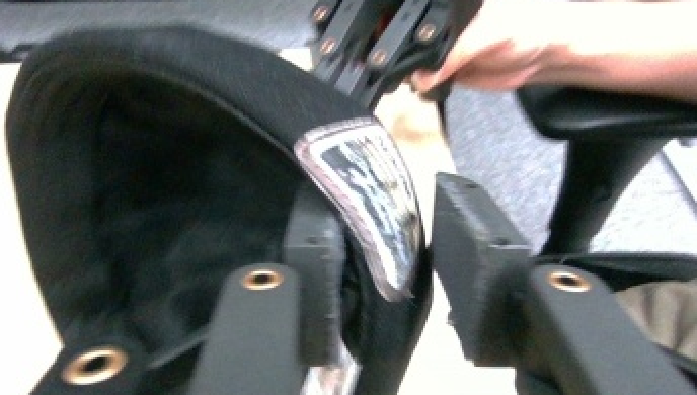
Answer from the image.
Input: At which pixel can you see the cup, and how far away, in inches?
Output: I don't see any cup in this image.
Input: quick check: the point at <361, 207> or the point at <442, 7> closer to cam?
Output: That would be the point at <361, 207>.
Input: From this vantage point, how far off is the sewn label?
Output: About 3.5 inches from the camera.
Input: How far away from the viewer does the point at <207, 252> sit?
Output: It's 7.5 inches away.
